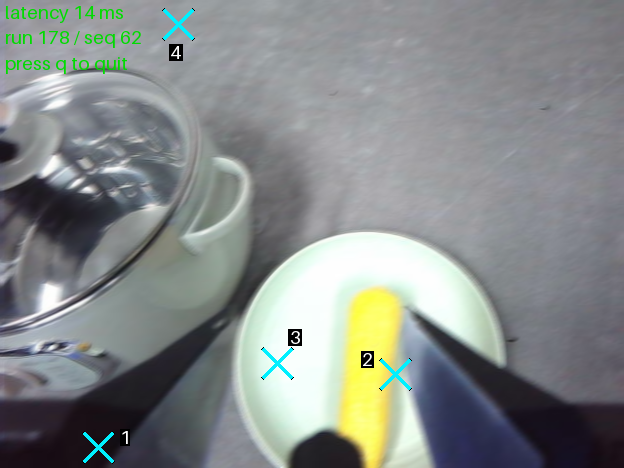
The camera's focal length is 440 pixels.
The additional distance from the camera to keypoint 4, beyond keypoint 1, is 23.0 inches.
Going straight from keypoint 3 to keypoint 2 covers 3.7 inches.
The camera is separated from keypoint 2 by 13.2 inches.
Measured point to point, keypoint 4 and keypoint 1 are 27.4 inches apart.
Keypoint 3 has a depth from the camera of 14.0 inches.
